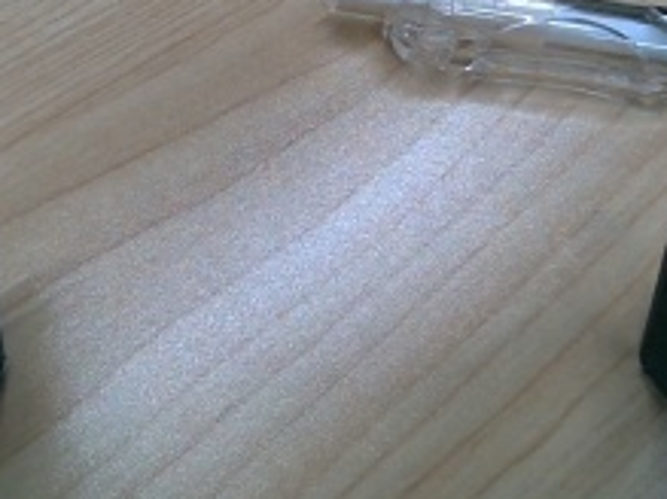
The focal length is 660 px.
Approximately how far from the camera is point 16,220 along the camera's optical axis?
0.10 meters

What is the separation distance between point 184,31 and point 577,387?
3.50 inches

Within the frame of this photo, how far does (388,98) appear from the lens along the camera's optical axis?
11.6 cm

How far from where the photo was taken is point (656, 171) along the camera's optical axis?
0.378 feet

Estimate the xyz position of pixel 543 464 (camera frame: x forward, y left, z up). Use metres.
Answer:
(0.095, -0.029, -0.030)

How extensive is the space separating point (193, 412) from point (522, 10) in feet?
0.28

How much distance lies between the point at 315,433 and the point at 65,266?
0.150 feet

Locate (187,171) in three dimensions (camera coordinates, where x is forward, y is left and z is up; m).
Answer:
(0.108, 0.024, 0.013)

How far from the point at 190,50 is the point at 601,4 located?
72mm

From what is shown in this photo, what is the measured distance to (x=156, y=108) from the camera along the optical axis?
0.367 feet

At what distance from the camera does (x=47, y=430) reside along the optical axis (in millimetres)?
90

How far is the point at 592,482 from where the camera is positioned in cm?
9.5

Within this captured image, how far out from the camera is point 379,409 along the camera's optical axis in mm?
96

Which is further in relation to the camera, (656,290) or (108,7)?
(108,7)

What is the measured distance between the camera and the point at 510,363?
10.0 centimetres

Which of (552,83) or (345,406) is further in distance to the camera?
(552,83)
